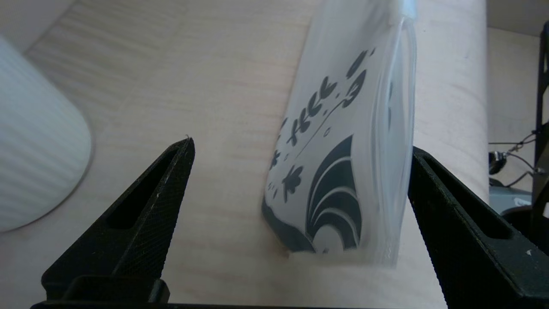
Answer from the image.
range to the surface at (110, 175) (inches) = 6.9
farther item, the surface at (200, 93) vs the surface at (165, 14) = surface at (165, 14)
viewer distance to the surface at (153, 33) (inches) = 9.2
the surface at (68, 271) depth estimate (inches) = 2.4
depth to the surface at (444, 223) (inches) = 3.3
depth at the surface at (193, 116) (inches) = 7.7
